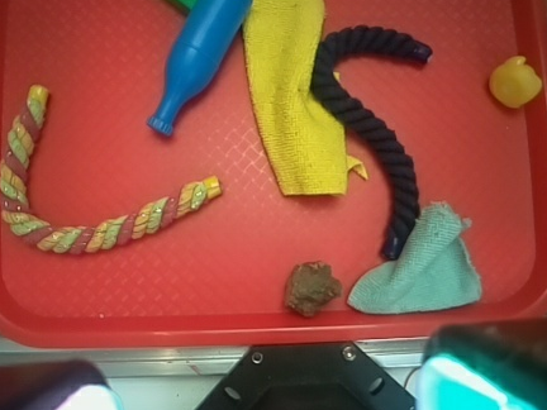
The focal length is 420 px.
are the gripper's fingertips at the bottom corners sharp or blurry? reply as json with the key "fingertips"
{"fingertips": "blurry"}

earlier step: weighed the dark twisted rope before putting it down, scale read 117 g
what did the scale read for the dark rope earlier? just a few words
it read 117 g

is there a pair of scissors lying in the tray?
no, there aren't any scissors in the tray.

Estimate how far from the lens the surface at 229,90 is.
29.2 cm

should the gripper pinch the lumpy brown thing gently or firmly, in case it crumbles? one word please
gently

